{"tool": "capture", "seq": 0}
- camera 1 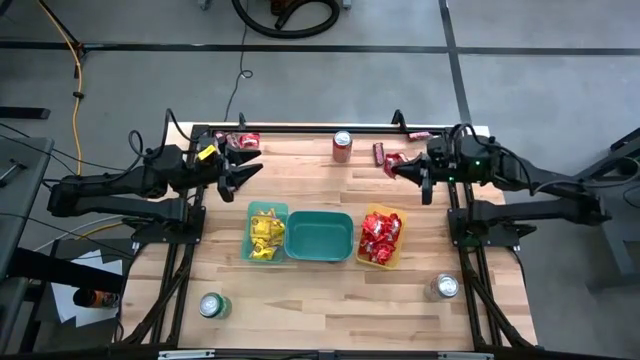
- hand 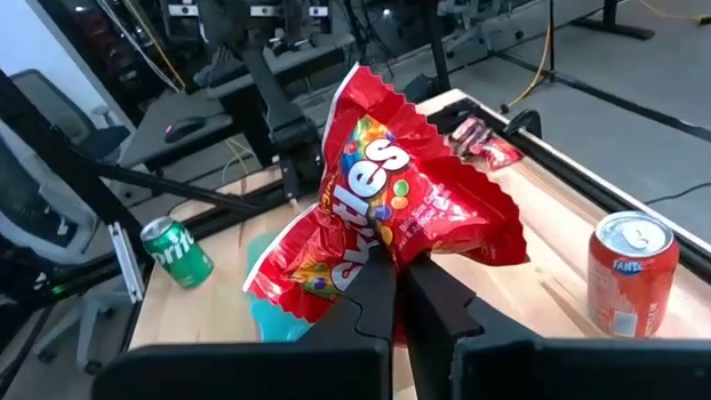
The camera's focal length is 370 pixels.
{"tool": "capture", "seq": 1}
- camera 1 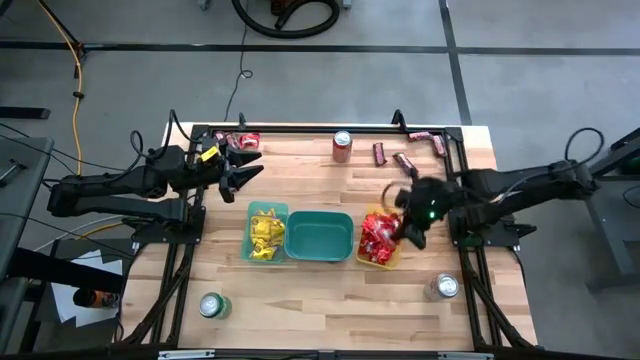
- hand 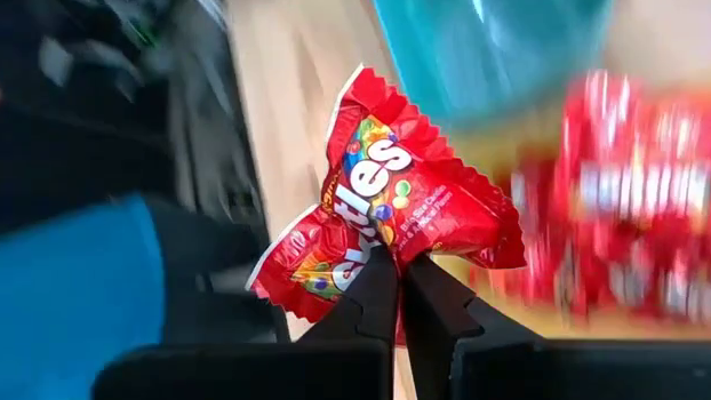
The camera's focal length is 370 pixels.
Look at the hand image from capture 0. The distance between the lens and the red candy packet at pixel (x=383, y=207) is 9.8 centimetres.
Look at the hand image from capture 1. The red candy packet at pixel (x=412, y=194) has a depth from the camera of 9.9 centimetres.
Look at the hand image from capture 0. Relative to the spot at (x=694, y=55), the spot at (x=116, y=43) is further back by 102.1 centimetres.
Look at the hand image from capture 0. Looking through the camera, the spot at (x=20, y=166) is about 163.1 centimetres away.
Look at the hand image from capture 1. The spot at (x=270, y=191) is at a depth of 46.1 centimetres.
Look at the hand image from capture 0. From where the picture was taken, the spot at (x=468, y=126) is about 71.4 centimetres away.
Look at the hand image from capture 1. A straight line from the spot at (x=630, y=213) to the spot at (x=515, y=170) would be 6.8 centimetres long.
